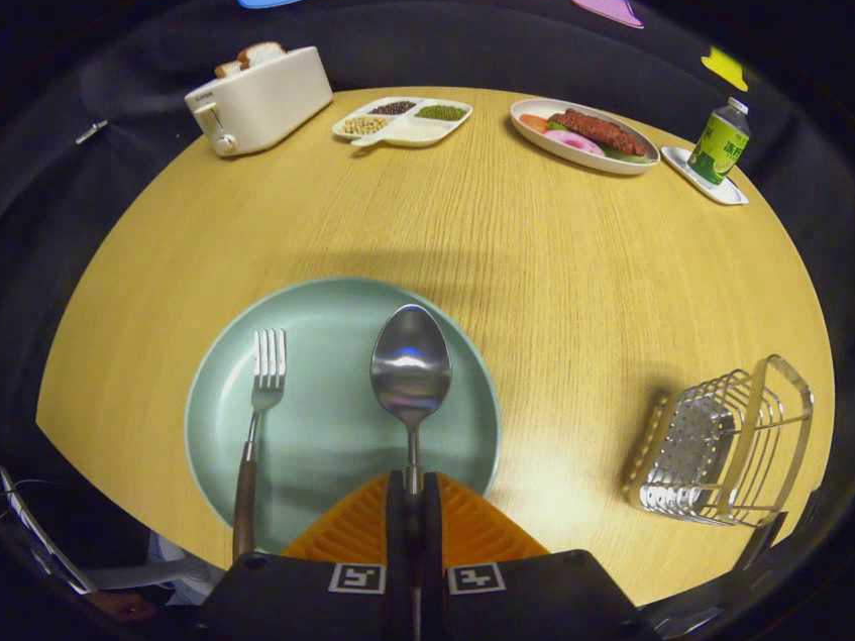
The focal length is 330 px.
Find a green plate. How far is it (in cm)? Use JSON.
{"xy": [331, 445], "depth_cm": 20.0}
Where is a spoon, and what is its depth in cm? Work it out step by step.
Position in the image: (412, 354)
Edge pixels: (378, 399), (443, 399)
Apparent span = 443 - 378 = 65 px
Real span ≈ 3.3 cm
Distance = focal length · real span / apparent span = 330 · 3.3 / 65 = 16.8 cm
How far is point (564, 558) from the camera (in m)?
0.07
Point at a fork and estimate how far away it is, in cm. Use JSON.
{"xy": [269, 367], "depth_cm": 21.9}
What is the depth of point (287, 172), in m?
0.33
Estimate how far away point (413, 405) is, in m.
0.16
